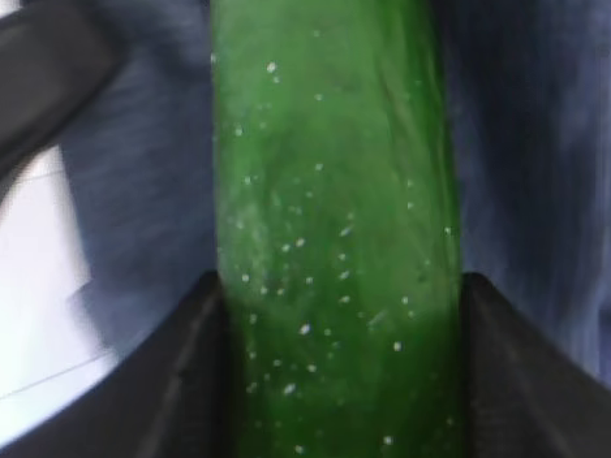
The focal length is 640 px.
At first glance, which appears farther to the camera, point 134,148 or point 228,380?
point 134,148

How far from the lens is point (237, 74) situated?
10.8 cm

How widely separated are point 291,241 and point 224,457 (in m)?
0.036

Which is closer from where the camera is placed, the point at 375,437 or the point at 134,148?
the point at 375,437

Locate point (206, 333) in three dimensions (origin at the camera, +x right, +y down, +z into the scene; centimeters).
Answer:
(-1.5, 1.6, 9.8)

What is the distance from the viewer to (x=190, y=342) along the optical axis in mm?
95

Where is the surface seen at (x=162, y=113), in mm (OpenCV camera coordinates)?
(-33, -27, 150)

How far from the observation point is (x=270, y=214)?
103mm

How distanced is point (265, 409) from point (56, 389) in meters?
1.322

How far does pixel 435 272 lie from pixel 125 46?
0.288 feet

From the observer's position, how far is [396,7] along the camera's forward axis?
10.5 cm

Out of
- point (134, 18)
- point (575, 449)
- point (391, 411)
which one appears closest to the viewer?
point (575, 449)

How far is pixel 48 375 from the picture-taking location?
1.277 meters

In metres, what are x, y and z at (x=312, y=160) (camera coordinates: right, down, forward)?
(0.001, -0.011, 0.101)

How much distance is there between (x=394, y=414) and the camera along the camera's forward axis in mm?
100

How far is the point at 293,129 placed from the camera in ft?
0.335

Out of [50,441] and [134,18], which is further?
[134,18]

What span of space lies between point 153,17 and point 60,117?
0.098ft

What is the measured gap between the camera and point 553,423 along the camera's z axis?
72mm

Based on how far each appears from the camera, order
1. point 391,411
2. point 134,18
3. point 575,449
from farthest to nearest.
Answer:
point 134,18, point 391,411, point 575,449

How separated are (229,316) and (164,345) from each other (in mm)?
14

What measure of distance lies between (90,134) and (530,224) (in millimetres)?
105

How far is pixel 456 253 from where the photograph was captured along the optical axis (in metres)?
0.109
